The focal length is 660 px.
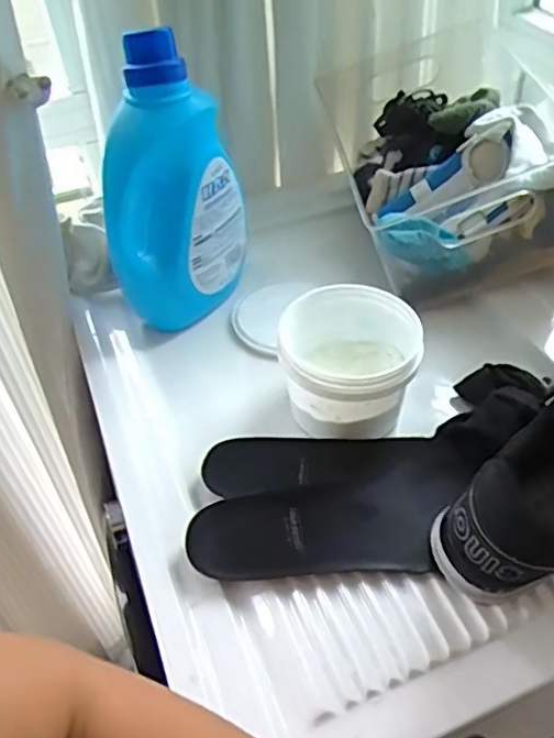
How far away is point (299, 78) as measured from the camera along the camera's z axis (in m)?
0.85

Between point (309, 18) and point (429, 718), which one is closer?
point (429, 718)

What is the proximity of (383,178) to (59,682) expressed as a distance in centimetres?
61.9

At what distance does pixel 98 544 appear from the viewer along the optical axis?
93.5cm

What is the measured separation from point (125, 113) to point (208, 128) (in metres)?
0.08

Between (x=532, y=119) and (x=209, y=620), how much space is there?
0.61 metres

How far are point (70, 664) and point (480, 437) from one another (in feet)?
1.21

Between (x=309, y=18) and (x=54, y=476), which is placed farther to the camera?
(x=54, y=476)

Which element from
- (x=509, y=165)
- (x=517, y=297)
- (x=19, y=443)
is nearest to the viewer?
(x=509, y=165)

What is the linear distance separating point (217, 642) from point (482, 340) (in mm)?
477

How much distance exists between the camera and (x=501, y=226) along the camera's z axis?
67.7 centimetres

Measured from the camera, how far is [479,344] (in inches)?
31.02

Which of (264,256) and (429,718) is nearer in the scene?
(429,718)

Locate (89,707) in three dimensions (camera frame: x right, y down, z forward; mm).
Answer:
(-92, 166, 329)

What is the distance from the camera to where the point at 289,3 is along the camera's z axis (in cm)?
74.6

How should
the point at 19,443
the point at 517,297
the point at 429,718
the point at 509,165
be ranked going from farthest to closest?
the point at 19,443
the point at 517,297
the point at 509,165
the point at 429,718

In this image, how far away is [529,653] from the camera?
48.1 centimetres

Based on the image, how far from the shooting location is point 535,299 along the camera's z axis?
0.75 metres

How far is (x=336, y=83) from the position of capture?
2.799 feet

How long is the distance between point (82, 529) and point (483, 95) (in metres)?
0.77

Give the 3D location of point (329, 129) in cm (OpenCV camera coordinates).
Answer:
(7.4, -33.8, 92.3)

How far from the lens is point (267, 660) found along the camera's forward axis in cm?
47.6

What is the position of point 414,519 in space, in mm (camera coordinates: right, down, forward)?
(112, 122, 532)
